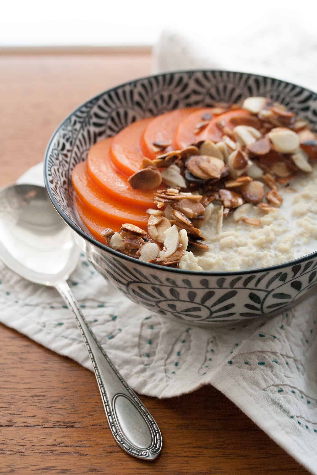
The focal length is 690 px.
In camera coordinates, the toasted almond flake located at (145,179) has a depth of 13.7 inches.
The toasted almond flake located at (145,179) has a width of 0.4 inches.
In the real scene, the ornate spoon handle located at (118,394) and the toasted almond flake located at (145,179) are separated by 4.2 inches, point to point.
The ornate spoon handle located at (118,394) appears at a camera distance of 12.9 inches.
In the real world, the longest dimension of the sliced almond located at (205,166) is about 0.8 inches.
Measured end to end, the toasted almond flake located at (145,179) is approximately 0.7 inches.
Width-wise, the sliced almond located at (205,166) comes in at 0.5 inches.
